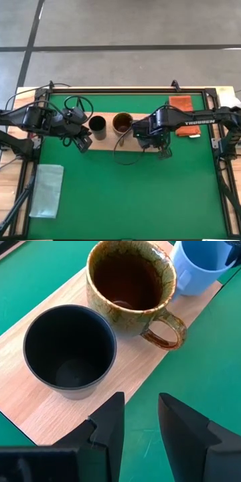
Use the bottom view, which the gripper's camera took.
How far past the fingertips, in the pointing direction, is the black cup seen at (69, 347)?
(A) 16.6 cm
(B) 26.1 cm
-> A
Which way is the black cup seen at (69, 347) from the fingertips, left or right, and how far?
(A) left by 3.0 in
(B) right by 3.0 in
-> A
